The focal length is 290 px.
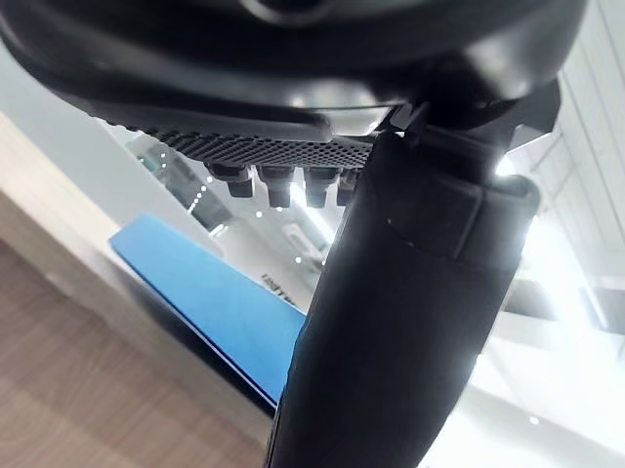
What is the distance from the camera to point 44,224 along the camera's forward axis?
145 mm

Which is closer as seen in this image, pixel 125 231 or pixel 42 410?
pixel 125 231

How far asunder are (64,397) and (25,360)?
0.079m

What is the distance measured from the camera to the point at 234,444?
55.1cm

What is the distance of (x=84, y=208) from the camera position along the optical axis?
31.9 centimetres

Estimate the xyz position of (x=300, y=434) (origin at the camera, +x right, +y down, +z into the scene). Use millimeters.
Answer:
(-5, 38, 60)

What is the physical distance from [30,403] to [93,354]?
10.6 centimetres

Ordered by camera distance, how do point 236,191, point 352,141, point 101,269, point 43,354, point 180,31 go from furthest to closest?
point 43,354, point 101,269, point 236,191, point 352,141, point 180,31

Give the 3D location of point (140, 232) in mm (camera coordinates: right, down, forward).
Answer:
(-146, -13, 231)

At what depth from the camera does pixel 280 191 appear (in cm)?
14.1

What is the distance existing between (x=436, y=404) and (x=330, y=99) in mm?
57

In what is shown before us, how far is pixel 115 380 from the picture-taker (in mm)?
468

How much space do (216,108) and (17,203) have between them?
0.158m

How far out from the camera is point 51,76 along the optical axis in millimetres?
43

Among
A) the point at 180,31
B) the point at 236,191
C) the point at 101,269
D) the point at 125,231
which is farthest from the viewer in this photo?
the point at 125,231

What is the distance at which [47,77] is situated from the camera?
4.3cm

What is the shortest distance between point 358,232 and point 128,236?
9.31 inches

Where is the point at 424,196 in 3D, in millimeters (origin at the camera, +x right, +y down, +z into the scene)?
(16, -8, 46)

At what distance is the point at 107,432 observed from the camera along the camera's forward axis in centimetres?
46.7

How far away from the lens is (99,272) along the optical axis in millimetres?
155

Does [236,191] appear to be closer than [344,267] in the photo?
No

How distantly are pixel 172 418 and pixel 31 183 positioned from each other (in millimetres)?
453

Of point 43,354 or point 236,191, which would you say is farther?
point 43,354
